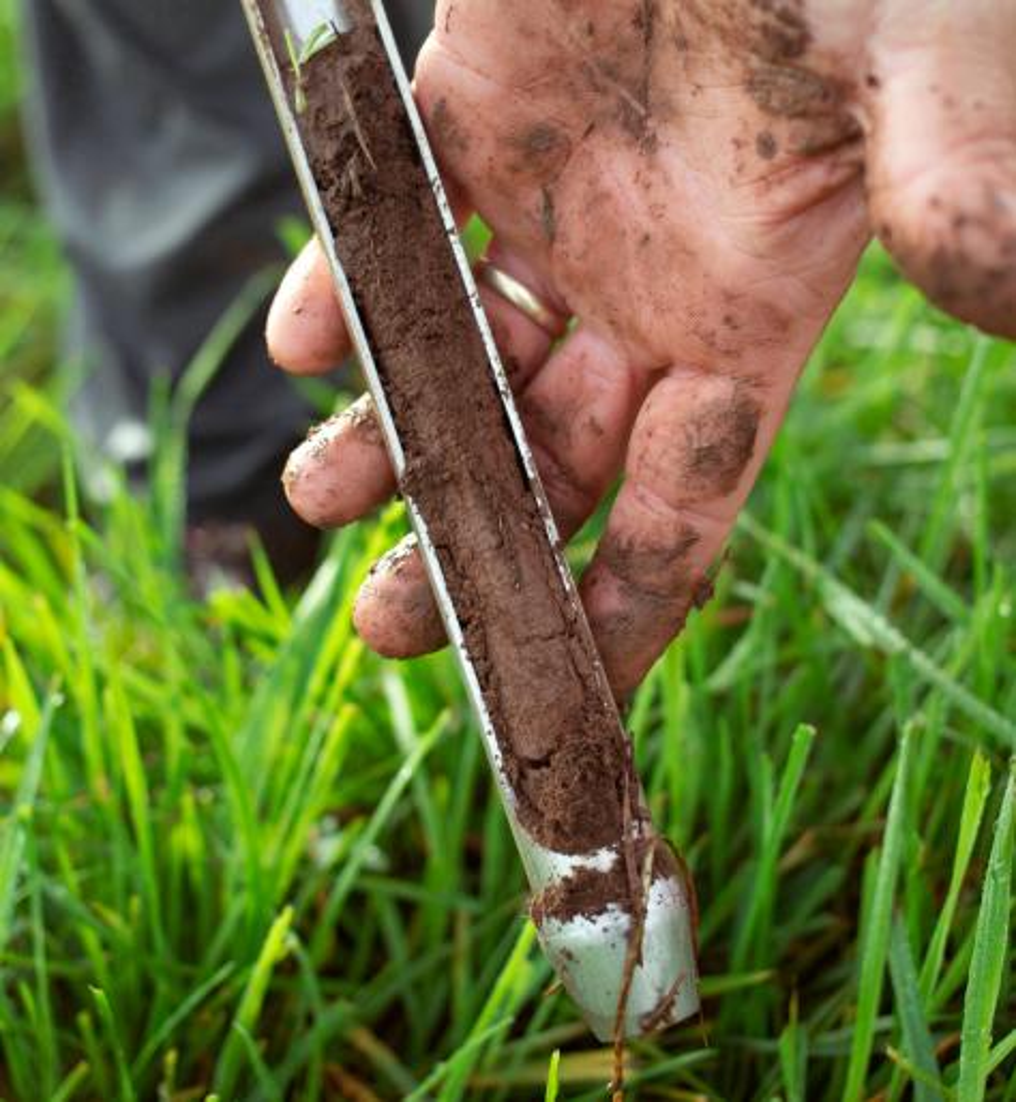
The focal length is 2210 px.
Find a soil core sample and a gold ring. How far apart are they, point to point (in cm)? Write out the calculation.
Soil core sample: at (470, 466), depth ≈ 34.5 cm
Gold ring: at (521, 299), depth ≈ 37.6 cm
Difference in the image plane ≈ 3.1 cm
Depth difference = 37.6 - 34.5 = 3.1 cm
Distance = √(difference in the image plane² + depth difference²) = √(3.1² + 3.1²) = 4.4 cm
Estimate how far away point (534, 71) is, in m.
0.36
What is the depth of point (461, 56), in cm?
36.3
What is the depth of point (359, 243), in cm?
34.8
